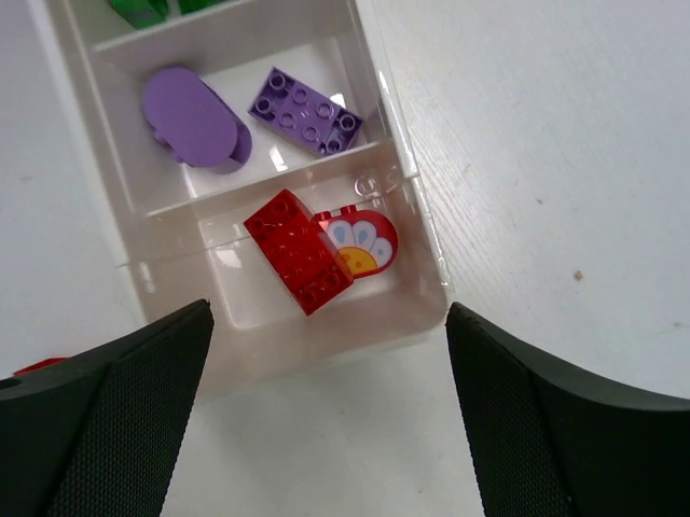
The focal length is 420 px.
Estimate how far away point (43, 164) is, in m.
0.281
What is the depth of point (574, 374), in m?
0.086
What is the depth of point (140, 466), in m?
0.101
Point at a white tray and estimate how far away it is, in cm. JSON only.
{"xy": [170, 215], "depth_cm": 23.2}
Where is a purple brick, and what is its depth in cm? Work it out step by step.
Position in the image: (303, 115)
Edge pixels: (292, 140), (319, 94)
Span in pixels = √((319 − 292)² + (140 − 94)²) = 53 px
Physical span ≈ 3.2 cm
Depth = focal length × physical span ÷ span in pixels = 420 × 3.2 ÷ 53 = 25.4 cm
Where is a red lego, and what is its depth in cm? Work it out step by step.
Position in the image: (295, 245)
Edge pixels: (266, 204), (332, 297)
Span in pixels = √((332 − 266)² + (297 − 204)²) = 114 px
Physical span ≈ 6.2 cm
Depth = focal length × physical span ÷ span in pixels = 420 × 6.2 ÷ 114 = 22.8 cm
